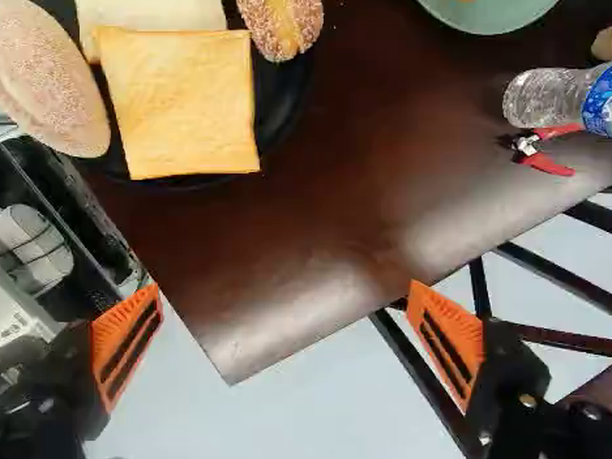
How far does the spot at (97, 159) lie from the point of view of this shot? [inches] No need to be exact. 10 inches
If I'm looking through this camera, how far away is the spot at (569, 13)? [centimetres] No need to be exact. 35 centimetres
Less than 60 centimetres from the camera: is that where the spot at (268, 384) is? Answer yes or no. No
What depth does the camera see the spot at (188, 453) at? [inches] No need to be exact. 51 inches
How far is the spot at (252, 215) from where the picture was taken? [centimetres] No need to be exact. 32 centimetres
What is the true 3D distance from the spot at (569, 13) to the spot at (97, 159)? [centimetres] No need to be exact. 51 centimetres
